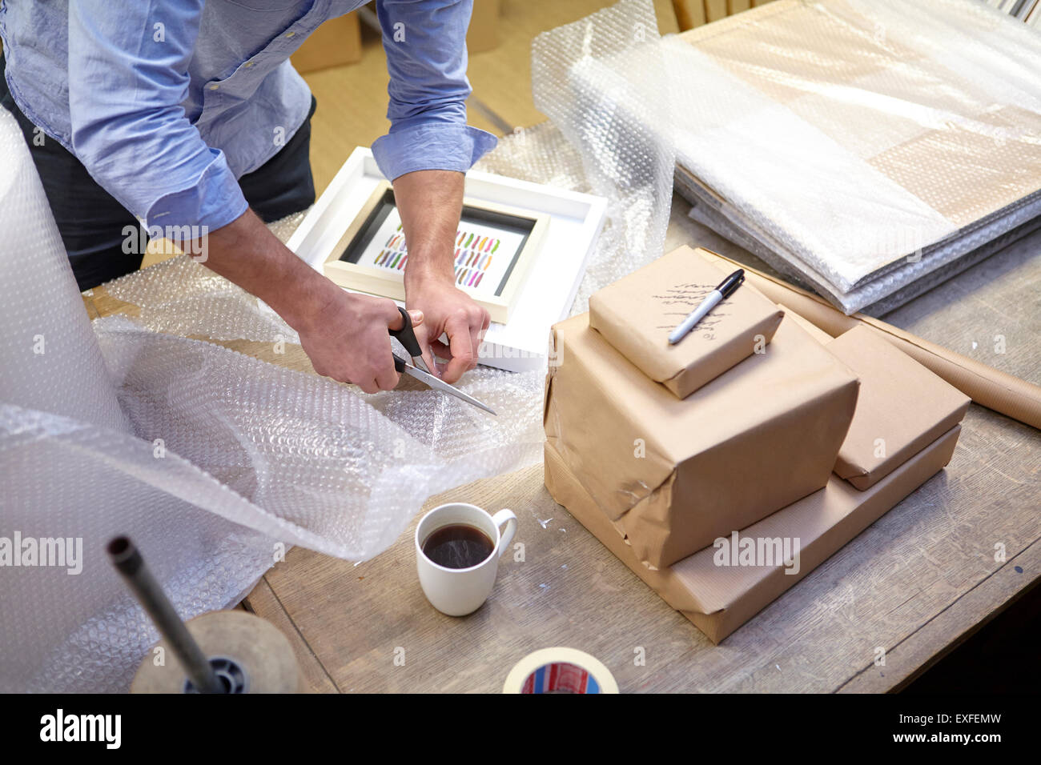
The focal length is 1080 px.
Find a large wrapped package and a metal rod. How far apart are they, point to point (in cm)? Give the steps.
Large wrapped package: at (697, 435), depth ≈ 107.4 cm
Metal rod: at (162, 614), depth ≈ 84.5 cm
Difference in the image plane ≈ 47.3 cm
Depth difference = 107.4 - 84.5 = 22.9 cm
Distance = √(difference in the image plane² + depth difference²) = √(47.3² + 22.9²) = 52.6 cm
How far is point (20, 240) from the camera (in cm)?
103.3
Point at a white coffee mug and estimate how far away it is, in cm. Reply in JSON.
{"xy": [461, 580], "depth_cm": 114.2}
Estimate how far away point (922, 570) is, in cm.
123.7
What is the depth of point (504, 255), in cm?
158.1
